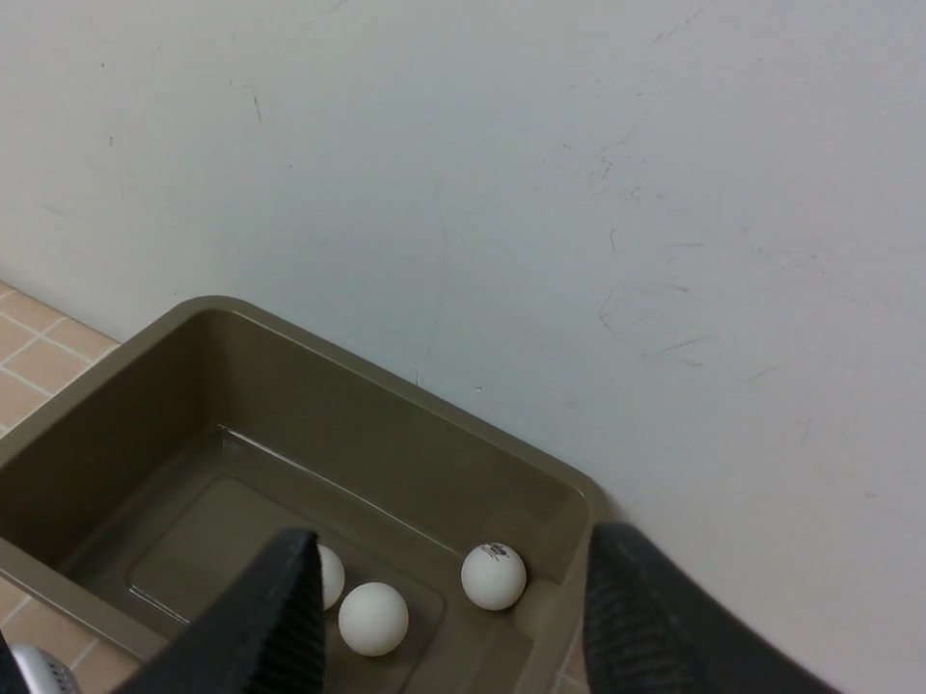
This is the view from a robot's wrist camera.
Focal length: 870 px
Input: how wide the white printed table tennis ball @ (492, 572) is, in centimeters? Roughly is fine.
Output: Maybe 4 cm.
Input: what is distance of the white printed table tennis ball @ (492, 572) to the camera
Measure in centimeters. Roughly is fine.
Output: It's about 53 cm away.
